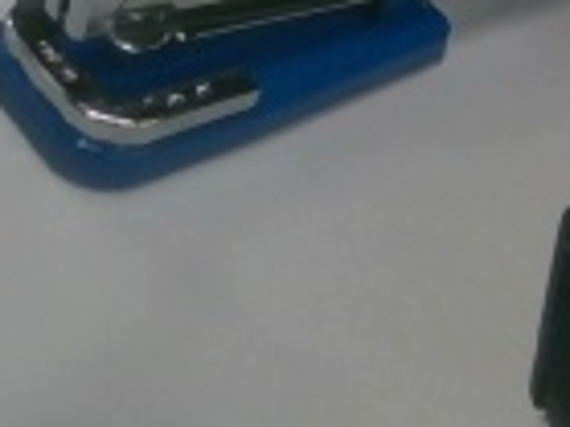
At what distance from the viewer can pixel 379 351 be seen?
0.195m

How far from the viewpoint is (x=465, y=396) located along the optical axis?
0.195 m

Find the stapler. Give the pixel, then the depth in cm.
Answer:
[293,14], 23.1 cm

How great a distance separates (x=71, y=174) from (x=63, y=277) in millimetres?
28

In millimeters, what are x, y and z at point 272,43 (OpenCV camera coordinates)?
(-4, -44, 236)

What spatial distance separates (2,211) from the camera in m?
0.185

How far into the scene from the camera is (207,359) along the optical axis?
0.179 m

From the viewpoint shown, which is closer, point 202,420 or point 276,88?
point 202,420

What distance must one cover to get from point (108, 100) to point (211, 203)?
0.034 metres

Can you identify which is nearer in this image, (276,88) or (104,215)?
(104,215)

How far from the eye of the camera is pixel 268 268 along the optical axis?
20.1 cm

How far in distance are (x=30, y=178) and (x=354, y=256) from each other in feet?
0.248

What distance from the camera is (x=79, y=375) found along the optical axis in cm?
16.6

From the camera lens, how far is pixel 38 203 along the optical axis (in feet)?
0.626

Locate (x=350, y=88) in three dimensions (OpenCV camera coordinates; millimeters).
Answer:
(16, -34, 249)

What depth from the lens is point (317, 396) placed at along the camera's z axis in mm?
182

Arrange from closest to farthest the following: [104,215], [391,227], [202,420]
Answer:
[202,420]
[104,215]
[391,227]
